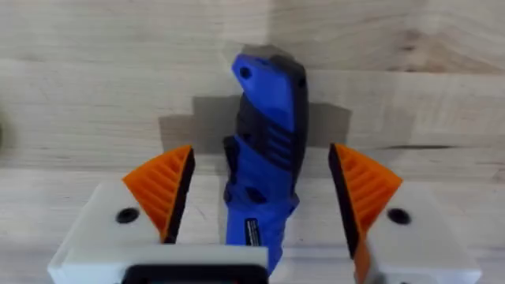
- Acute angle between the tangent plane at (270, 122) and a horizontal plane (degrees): 5
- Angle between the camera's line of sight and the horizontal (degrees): 59
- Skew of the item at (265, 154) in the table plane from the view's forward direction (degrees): 1
